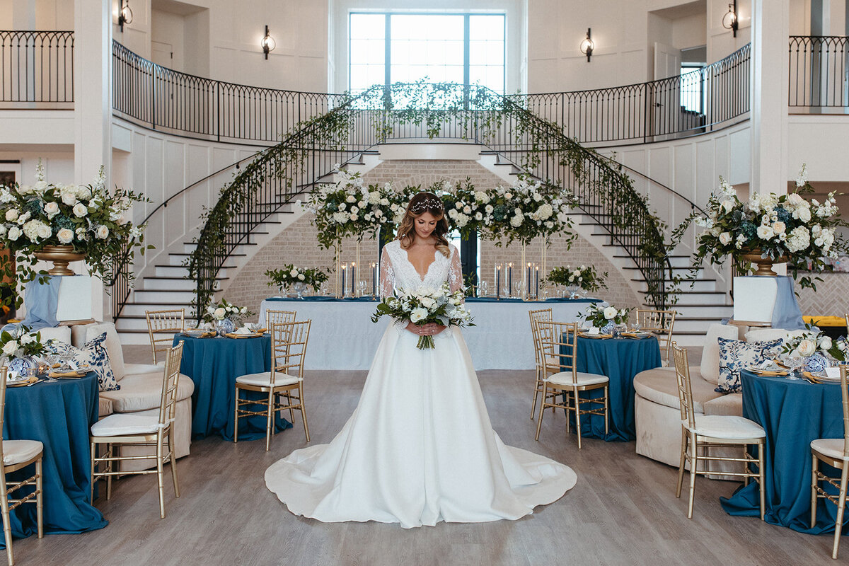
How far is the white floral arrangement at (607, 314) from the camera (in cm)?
603.9
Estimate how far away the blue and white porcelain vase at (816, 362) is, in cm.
403.1
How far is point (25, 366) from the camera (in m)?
3.87
